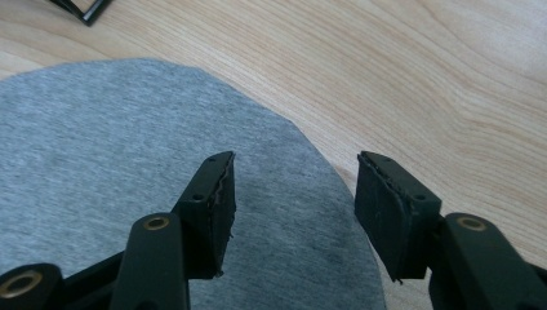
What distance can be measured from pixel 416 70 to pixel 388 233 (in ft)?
0.294

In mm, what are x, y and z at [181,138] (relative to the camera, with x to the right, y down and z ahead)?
(-40, -7, 122)

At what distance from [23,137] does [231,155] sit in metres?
0.097

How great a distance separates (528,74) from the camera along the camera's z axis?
0.427 ft

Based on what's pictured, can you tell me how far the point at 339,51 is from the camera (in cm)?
13.4

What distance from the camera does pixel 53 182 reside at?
0.392ft

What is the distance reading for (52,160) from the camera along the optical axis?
121 mm

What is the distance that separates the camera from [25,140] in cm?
12.3

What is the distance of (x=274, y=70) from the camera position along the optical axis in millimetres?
132

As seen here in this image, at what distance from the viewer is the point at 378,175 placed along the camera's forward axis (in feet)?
0.272

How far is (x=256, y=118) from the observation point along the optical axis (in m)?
0.121

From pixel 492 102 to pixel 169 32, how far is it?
15.6 cm

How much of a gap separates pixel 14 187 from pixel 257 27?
0.130 metres

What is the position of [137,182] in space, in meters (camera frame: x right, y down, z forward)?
(-0.058, 0.012, 0.119)

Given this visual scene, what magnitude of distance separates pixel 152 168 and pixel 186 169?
0.048 feet

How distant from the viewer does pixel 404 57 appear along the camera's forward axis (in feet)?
0.435

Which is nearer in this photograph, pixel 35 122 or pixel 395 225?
pixel 395 225

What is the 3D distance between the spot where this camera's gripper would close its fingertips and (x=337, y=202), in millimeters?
21

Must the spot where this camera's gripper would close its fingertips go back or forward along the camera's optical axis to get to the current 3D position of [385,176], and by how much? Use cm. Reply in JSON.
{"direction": "back", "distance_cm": 3.2}

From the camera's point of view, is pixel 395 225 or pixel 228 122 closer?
pixel 395 225

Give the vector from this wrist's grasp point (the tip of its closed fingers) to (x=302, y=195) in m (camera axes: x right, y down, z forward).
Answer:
(0.003, 0.010, 0.002)

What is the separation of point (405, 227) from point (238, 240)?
0.219ft

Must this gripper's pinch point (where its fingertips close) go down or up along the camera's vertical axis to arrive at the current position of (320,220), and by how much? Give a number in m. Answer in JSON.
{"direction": "down", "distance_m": 0.020}

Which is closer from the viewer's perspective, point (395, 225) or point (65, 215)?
point (395, 225)

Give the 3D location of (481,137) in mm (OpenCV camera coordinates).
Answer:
(93, -8, 124)
